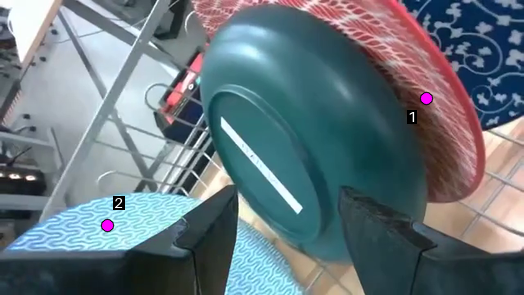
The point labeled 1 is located 0.07 meters from the end effector's fingertips.
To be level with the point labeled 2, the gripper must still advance 0.08 meters.
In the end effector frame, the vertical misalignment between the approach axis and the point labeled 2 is 0.07 meters down.
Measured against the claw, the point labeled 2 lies left.
